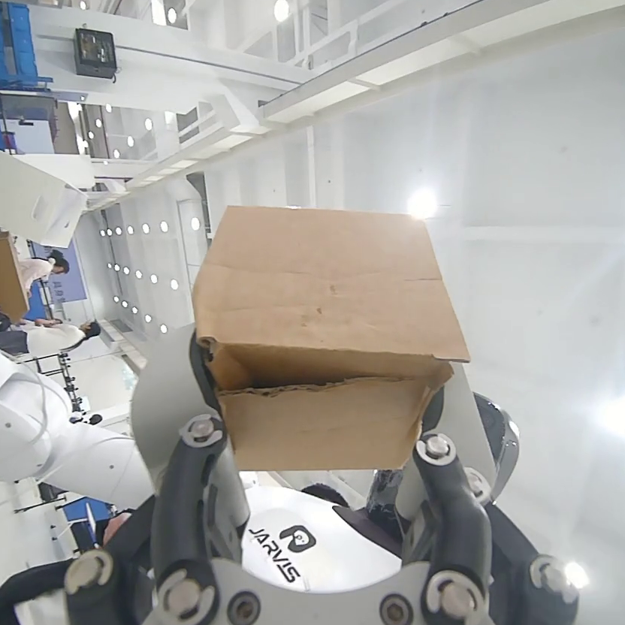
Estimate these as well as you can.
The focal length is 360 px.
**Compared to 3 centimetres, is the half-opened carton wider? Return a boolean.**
true

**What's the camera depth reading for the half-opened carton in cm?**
The range from the camera to the half-opened carton is 10.2 centimetres.

